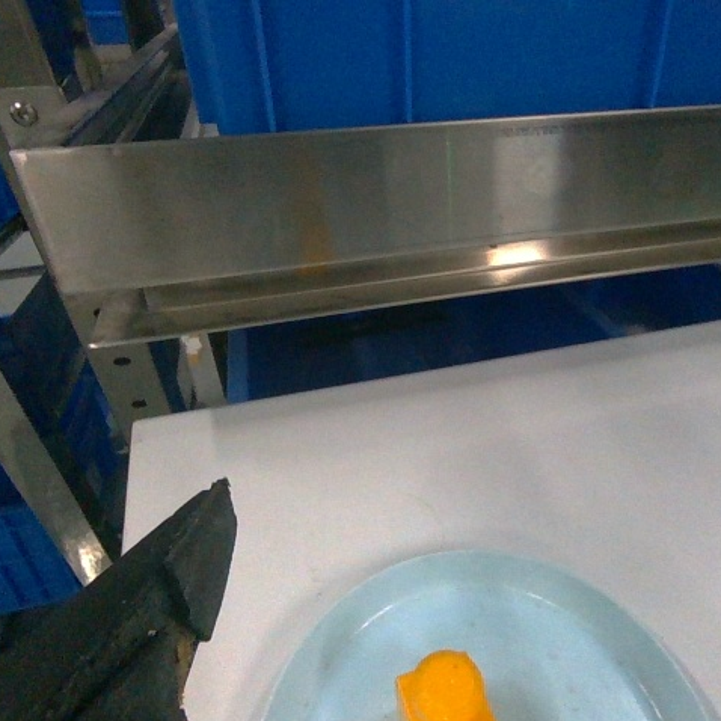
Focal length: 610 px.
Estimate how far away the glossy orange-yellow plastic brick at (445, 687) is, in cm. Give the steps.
Physical size ~ 3.3 cm
Opposite edges: (397, 687), (483, 687)
Size in the image = 483 - 397 = 86 px
Distance = focal length * physical size / size in the image = 610 * 3.3 / 86 = 23.4 cm
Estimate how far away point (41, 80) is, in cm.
35.2
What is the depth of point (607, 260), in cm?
39.0
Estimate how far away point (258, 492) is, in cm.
35.3
